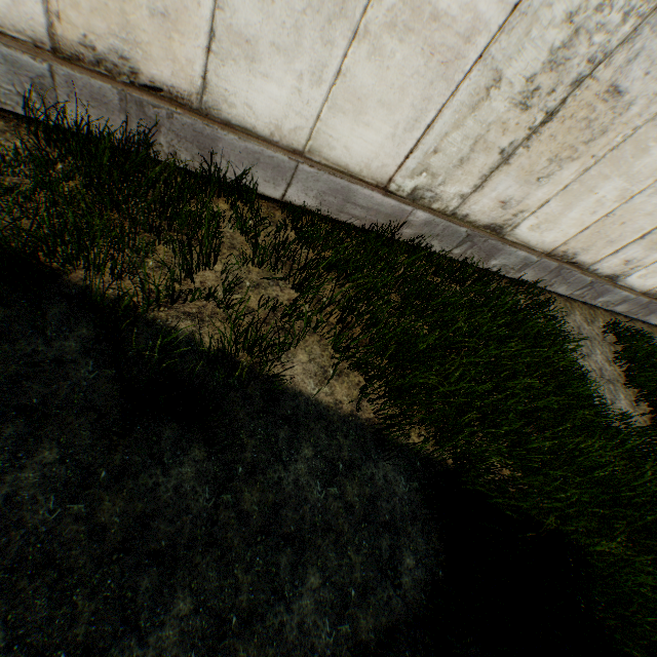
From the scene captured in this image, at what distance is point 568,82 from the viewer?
11.6 feet

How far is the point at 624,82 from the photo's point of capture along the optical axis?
3.60 m

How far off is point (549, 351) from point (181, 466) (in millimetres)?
5533

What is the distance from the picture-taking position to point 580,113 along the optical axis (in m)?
3.85

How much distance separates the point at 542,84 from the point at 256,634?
5742 millimetres

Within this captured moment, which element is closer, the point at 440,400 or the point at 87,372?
the point at 87,372

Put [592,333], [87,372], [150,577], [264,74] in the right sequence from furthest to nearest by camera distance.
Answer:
[592,333] → [264,74] → [87,372] → [150,577]

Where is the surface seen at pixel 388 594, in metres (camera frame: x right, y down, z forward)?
(0.53, 2.37, 2.92)

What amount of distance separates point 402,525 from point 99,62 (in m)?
5.29

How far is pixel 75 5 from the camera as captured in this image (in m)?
2.71

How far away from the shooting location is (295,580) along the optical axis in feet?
8.70

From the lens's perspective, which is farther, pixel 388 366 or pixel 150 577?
pixel 388 366

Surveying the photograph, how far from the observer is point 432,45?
3.16m

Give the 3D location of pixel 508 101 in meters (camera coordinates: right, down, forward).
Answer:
(2.01, -2.54, 3.66)

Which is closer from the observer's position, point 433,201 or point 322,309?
point 322,309

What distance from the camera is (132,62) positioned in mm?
3070

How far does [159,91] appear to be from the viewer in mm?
3299

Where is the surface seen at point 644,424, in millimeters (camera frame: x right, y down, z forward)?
(6317, 1921, 6574)

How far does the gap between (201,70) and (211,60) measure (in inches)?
5.7

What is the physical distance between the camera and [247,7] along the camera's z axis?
2.81m

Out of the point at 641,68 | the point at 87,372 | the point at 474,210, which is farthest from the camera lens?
the point at 474,210

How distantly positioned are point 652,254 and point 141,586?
30.2 feet

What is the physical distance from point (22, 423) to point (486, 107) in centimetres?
526
